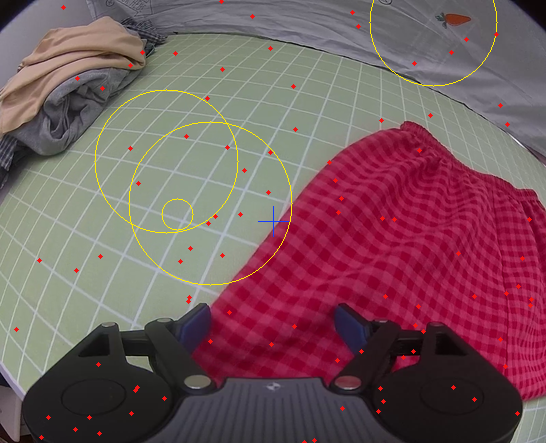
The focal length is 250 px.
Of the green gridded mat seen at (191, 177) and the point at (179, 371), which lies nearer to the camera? The point at (179, 371).
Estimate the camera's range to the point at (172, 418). 4.2 centimetres.
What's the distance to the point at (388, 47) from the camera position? 35.3 centimetres.
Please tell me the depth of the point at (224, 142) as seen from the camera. 27.3 centimetres.
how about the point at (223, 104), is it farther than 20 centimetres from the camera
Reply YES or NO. YES.
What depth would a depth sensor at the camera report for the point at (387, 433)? 3.6 centimetres.
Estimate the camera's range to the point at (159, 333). 8.2 centimetres.
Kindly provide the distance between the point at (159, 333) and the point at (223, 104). 31.2 centimetres.
